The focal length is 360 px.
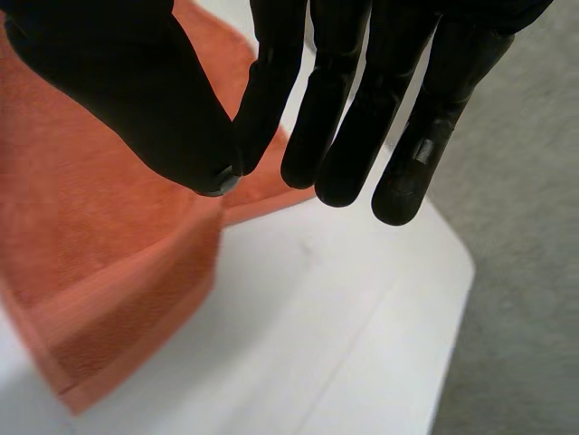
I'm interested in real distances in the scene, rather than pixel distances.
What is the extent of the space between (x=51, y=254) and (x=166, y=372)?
118mm

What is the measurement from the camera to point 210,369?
10.86 inches

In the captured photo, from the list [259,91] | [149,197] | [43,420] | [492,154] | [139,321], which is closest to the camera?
[259,91]

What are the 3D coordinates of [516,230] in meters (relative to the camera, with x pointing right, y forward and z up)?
(0.412, 0.634, -0.029)

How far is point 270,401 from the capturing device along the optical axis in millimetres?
291

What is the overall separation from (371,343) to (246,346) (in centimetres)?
15.9

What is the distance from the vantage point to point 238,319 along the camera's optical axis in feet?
1.017

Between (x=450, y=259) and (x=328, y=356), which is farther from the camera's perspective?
(x=450, y=259)

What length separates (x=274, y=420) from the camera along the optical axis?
285mm

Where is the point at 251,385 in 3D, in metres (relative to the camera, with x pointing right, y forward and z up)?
(-0.029, 0.288, -0.139)

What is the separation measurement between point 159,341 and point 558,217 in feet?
2.119

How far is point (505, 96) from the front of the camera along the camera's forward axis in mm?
571

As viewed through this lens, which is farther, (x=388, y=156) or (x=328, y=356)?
(x=388, y=156)

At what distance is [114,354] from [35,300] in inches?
2.44

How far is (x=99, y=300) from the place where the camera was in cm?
25.2

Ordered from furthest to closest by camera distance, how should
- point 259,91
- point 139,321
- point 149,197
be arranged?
point 149,197, point 139,321, point 259,91

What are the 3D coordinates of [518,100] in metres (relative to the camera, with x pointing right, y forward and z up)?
(0.371, 0.563, 0.182)

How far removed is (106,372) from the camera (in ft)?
0.769

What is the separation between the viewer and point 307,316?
1.168ft

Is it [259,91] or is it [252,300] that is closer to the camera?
[259,91]

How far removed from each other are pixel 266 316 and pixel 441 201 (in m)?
0.495

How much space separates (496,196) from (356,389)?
1.520 feet

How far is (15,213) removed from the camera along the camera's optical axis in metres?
0.248
